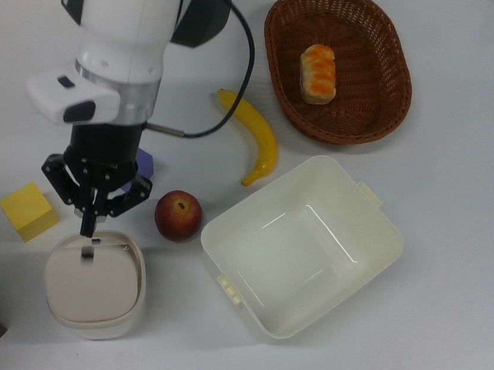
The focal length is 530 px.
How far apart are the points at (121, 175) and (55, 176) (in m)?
0.078
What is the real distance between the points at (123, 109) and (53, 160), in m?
0.136
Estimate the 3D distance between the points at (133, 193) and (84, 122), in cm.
13.0
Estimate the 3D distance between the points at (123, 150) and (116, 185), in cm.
6.1
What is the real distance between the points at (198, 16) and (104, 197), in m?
0.226
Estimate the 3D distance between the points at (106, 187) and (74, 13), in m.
0.189
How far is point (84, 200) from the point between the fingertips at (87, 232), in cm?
5.9
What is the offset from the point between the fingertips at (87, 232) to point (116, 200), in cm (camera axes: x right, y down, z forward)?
3.9, -4.1, -2.4
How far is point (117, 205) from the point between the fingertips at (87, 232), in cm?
7.1
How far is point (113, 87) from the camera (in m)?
0.496
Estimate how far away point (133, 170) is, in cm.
59.1
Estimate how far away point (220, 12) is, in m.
0.567
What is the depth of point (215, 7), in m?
0.558
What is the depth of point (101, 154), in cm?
54.9
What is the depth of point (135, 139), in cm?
55.8
